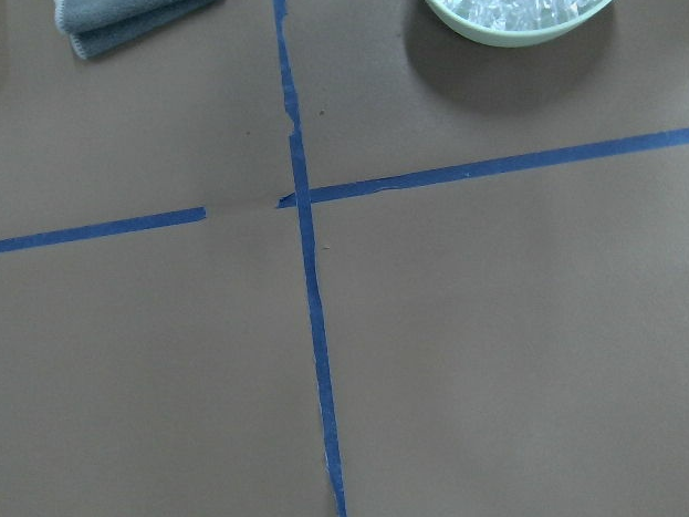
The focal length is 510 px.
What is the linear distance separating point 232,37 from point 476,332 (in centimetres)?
27.1

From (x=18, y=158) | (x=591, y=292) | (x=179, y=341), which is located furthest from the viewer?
(x=18, y=158)

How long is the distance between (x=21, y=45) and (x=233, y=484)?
370mm

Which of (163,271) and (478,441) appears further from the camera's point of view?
(163,271)

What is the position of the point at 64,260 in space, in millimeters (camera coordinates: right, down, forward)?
(-210, 2, 385)

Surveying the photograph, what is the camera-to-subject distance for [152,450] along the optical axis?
369 millimetres

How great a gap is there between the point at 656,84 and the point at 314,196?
234mm

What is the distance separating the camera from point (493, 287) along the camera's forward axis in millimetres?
337

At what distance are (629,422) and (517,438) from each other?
0.070 meters

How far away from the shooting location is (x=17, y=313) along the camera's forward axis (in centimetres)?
39.0

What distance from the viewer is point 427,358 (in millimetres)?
342

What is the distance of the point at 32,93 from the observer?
39.6 centimetres

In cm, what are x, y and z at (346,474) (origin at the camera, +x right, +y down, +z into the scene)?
(0.2, 14.6, 34.7)

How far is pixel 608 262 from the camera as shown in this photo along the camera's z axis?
12.85 inches

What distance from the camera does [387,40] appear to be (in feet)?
1.163

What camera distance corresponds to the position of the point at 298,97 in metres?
0.363

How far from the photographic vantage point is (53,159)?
0.390 metres

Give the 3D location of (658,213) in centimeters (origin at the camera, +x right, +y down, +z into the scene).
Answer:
(20.0, -2.9, 32.3)

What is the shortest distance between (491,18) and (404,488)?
311 millimetres

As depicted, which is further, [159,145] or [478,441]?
[159,145]

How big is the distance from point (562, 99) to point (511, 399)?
19.9cm

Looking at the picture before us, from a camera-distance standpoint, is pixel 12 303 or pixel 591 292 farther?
pixel 12 303

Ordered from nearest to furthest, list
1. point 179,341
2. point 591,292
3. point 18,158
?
1. point 591,292
2. point 179,341
3. point 18,158
